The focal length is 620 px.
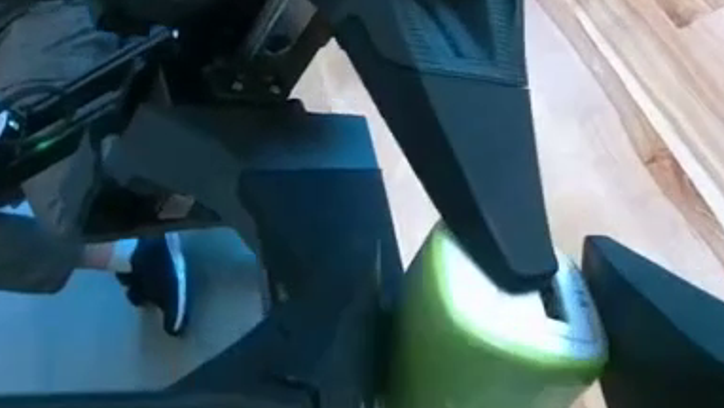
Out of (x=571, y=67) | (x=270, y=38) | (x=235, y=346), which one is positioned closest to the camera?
(x=235, y=346)

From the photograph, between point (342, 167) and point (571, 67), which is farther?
point (571, 67)

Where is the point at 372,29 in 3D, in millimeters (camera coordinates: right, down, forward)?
(2, -28, 98)

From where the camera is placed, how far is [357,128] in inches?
6.49

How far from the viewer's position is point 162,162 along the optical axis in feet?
0.464

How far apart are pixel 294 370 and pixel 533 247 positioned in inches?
1.73

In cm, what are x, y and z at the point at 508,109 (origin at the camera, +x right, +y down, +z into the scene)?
(2.5, -1.6, 10.1)

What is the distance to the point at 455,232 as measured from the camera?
0.305ft

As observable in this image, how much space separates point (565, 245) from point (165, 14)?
23.6 centimetres

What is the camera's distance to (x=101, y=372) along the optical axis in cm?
156.5

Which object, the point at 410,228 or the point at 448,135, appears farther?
the point at 410,228

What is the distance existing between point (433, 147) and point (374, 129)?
1.045 ft

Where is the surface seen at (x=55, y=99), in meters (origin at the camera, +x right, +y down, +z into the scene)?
(-0.262, -0.091, 0.560)

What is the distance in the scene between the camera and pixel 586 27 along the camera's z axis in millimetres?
366

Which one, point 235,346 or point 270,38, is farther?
point 270,38

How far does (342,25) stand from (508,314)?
0.054 meters

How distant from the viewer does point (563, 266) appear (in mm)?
99

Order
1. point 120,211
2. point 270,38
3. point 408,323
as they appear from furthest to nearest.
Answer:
point 120,211, point 270,38, point 408,323

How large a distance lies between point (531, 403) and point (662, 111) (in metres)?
0.279

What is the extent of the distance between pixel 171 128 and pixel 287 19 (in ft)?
0.114

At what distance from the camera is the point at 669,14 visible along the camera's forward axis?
1.121 feet

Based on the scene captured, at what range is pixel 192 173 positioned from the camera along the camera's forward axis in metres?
0.140

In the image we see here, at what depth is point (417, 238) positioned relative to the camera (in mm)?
354
